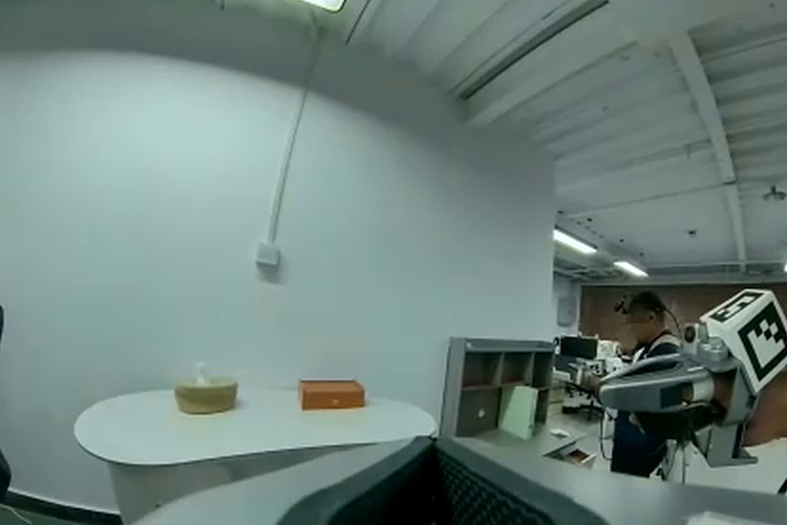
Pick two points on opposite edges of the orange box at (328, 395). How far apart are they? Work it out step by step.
True size ≈ 25.0 cm
Opposite edges: (299, 395), (364, 395)
Size in the image = 364 − 299 = 65 px
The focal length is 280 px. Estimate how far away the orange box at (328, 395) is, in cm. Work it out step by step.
Depth = focal length × true size ÷ size in the image = 280 × 25.0 ÷ 65 = 107.7 cm
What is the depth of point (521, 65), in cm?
126.9
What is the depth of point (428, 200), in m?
1.539
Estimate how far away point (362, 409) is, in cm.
108.4
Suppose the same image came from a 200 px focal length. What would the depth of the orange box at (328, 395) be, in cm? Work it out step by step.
Depth = focal length × true size ÷ size in the image = 200 × 25.0 ÷ 65 = 76.9 cm
